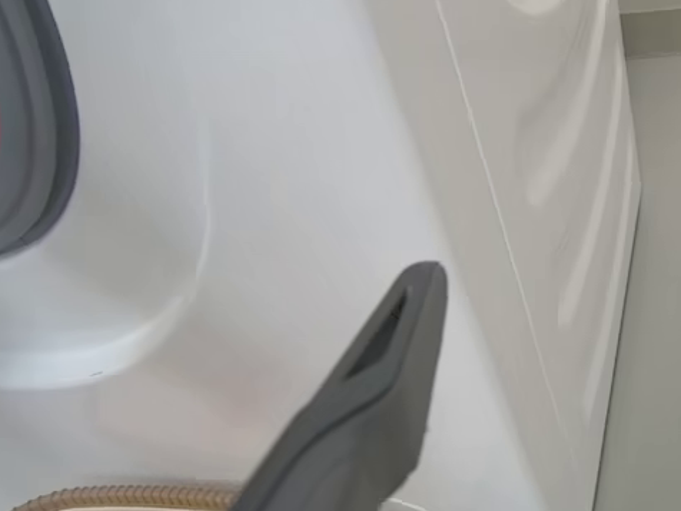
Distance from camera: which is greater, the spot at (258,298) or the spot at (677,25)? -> the spot at (677,25)
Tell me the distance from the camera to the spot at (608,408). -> 52.3 cm
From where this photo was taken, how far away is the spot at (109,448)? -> 47.0 cm
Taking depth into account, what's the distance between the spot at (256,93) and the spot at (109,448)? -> 30.2 cm
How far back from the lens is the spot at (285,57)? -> 22.0 cm
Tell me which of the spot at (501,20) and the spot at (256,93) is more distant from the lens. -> the spot at (501,20)
